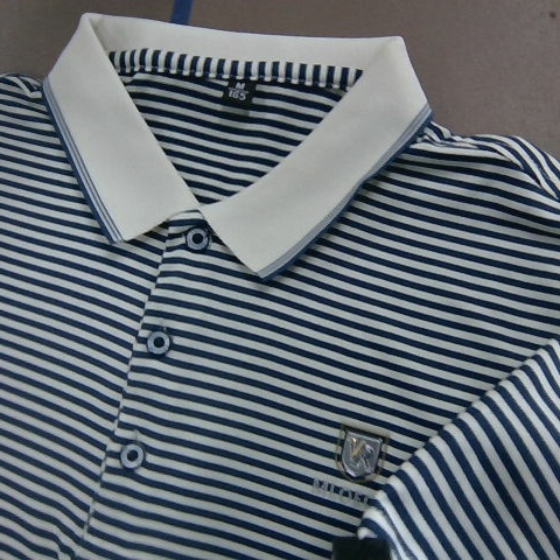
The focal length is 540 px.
Of the collar and the chest logo, the narrower object in reality is the chest logo.
The horizontal direction the shirt at (265,315) must move in the image to reach the chest logo is right.
Sliding the collar over to the chest logo would move it in the image in this vertical direction: down.
Looking at the image, the collar is positioned relative to the shirt at (265,315) in this vertical direction: up.
direction to move the chest logo to reach the collar, left or right: left
